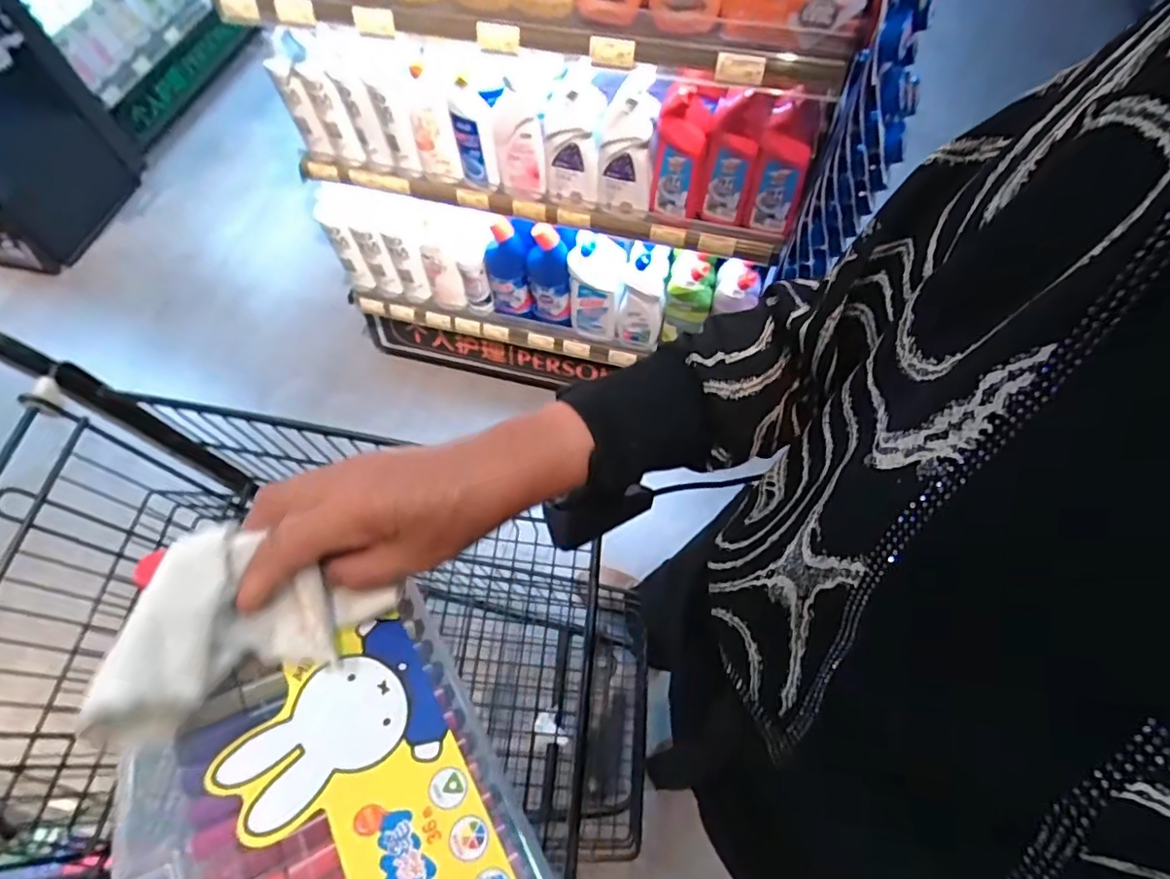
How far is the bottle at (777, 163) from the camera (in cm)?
97.4
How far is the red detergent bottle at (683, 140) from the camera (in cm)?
99.1
